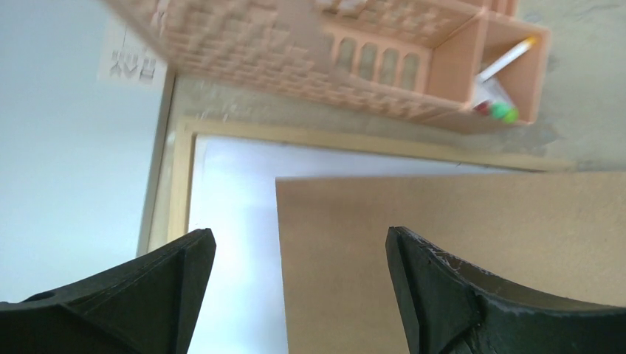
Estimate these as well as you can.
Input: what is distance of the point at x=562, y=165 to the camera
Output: 37.6 centimetres.
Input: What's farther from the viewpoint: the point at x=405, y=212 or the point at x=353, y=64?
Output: The point at x=353, y=64 is further.
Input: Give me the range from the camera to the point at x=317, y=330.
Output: 19.9 centimetres, roughly.
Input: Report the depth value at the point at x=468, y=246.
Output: It's 19.4 centimetres away.
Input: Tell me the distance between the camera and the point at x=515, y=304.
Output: It's about 6.2 centimetres away.
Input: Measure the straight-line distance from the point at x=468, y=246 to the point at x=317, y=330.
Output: Close to 10.8 centimetres.
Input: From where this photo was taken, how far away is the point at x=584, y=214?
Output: Estimated at 19.6 centimetres.
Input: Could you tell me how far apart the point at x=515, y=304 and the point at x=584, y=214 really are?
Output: It's about 18.6 centimetres.
